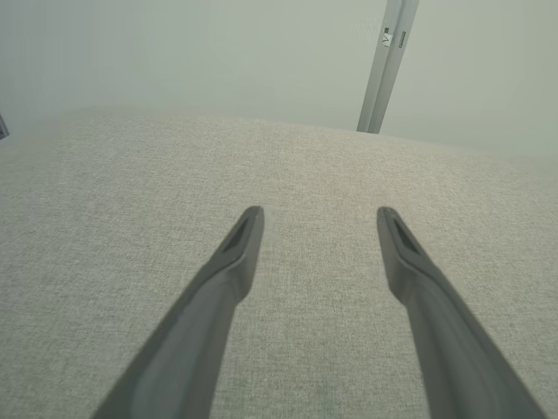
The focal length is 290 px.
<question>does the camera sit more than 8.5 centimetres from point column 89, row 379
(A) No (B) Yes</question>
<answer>(B) Yes</answer>
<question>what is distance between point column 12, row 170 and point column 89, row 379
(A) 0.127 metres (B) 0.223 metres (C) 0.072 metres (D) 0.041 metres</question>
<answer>(B) 0.223 metres</answer>
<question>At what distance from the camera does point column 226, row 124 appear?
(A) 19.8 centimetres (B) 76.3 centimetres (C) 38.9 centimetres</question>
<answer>(C) 38.9 centimetres</answer>
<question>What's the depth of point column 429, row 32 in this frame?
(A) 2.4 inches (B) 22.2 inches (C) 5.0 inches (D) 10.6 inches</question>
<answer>(B) 22.2 inches</answer>
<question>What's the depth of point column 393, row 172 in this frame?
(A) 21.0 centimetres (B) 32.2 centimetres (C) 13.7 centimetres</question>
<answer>(B) 32.2 centimetres</answer>
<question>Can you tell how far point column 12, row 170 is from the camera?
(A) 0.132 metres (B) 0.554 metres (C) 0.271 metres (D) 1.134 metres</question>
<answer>(C) 0.271 metres</answer>
